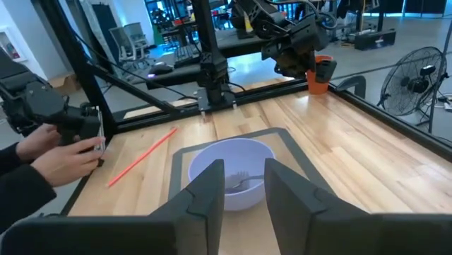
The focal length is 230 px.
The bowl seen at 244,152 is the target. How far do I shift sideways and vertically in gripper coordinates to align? right 27 millimeters, down 144 millimeters
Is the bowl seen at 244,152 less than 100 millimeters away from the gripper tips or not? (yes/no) no
